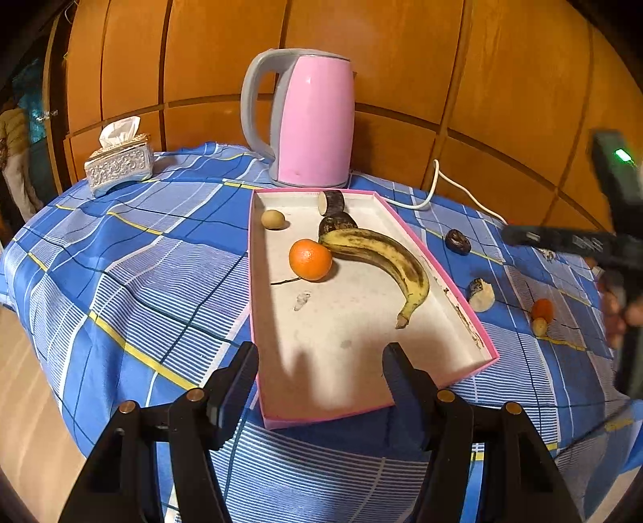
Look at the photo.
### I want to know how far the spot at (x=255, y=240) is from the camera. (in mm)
262 mm.

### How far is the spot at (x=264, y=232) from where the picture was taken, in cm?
The camera is 29.0 cm from the spot at (x=264, y=232).

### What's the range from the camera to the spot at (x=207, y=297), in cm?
It's roughly 20.9 cm from the lens.

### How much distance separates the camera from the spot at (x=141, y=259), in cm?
About 23.2 cm.

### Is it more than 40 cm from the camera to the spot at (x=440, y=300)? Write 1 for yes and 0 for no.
0

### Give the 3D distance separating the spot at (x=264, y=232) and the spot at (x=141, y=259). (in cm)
Approximately 15.6 cm.

